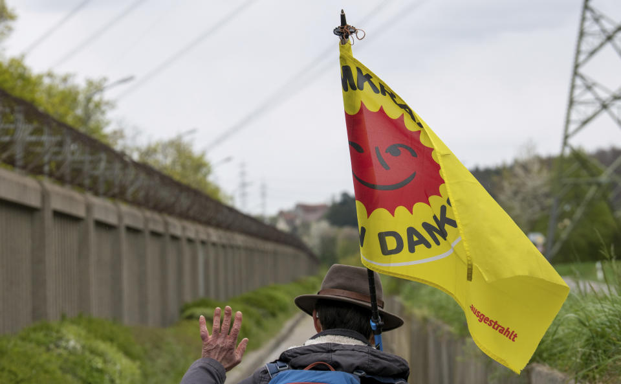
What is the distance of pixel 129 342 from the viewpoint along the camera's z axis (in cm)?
1244

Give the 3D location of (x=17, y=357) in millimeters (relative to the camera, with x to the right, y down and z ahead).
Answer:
(-3096, 1741, 8344)

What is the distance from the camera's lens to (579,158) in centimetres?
1667

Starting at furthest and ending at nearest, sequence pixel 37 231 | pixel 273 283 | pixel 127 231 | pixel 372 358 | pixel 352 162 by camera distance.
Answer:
pixel 273 283 → pixel 127 231 → pixel 37 231 → pixel 352 162 → pixel 372 358

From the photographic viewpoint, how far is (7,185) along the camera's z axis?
35.6 ft

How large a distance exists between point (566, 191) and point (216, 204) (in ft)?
51.7

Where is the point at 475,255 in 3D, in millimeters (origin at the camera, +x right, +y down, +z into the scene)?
(708, 271, 3385)

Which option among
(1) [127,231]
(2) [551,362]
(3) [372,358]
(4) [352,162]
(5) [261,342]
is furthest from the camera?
(5) [261,342]

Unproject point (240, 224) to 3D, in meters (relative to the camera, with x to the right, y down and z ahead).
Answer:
(-3.34, 1.54, 37.59)

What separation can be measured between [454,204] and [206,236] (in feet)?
85.3

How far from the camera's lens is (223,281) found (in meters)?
32.8

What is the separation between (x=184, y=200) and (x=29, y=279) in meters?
12.1

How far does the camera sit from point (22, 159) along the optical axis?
11.9m

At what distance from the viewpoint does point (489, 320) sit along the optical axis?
3377mm

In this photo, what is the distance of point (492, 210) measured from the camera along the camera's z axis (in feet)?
11.3

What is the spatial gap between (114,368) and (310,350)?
7.52 m

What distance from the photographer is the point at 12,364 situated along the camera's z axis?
26.1 feet

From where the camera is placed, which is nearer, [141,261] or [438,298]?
[438,298]

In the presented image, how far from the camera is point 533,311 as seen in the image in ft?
10.9

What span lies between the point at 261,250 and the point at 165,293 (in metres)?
26.7

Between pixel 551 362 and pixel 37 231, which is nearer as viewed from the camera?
pixel 551 362

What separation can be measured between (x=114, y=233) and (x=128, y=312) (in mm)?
2134

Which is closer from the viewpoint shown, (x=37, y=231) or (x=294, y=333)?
(x=37, y=231)
